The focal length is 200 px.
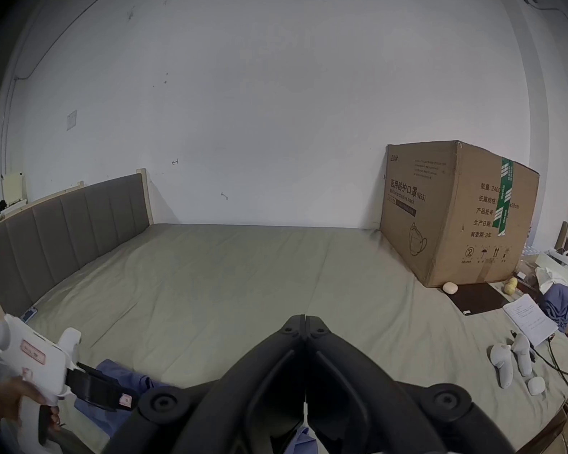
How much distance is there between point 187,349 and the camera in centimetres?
38.1

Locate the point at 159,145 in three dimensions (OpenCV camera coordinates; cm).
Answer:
(-82.2, -52.8, 112.0)

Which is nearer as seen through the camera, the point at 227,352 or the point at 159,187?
the point at 227,352

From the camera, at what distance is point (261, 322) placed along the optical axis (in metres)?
0.479

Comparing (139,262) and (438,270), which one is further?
(139,262)

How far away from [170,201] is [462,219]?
1528mm

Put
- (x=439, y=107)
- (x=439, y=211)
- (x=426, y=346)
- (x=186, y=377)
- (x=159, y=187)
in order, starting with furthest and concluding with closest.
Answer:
(x=159, y=187)
(x=439, y=107)
(x=439, y=211)
(x=426, y=346)
(x=186, y=377)

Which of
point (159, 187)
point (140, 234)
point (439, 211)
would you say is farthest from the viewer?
point (159, 187)

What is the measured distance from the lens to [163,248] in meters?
0.887

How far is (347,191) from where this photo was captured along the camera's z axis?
1.104 meters

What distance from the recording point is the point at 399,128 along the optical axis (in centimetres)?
94.1

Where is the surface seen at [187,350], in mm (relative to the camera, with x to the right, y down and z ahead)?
(-225, 276, 378)

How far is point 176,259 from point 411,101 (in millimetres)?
1444

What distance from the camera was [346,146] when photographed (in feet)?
3.354

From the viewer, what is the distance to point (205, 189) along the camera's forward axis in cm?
118.6

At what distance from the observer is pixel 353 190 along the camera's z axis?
3.600 ft

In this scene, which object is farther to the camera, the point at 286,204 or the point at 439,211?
the point at 286,204

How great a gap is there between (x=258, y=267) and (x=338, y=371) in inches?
27.23

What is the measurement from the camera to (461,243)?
1.648ft

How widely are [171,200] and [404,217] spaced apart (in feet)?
4.445

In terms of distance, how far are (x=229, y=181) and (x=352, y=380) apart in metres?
1.196

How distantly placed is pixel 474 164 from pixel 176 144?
1460 mm

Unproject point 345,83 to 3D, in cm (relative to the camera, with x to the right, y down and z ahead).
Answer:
(31.5, -78.4, 89.9)
